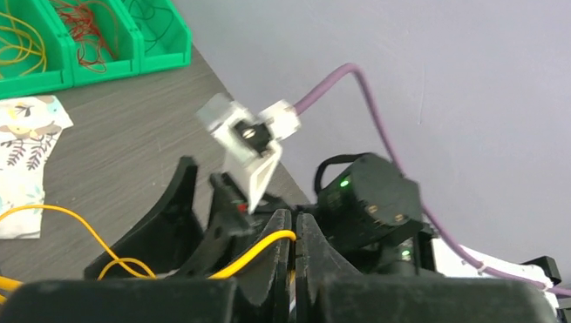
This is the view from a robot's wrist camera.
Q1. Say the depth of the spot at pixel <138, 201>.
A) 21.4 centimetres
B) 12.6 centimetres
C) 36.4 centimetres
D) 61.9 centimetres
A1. D

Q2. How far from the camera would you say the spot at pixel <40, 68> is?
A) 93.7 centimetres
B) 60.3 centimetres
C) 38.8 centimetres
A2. B

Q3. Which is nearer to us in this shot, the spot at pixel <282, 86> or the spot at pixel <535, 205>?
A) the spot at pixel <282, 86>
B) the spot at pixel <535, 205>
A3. B

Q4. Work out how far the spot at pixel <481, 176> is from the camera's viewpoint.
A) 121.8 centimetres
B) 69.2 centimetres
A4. B

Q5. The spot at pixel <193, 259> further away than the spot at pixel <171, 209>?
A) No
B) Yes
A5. A

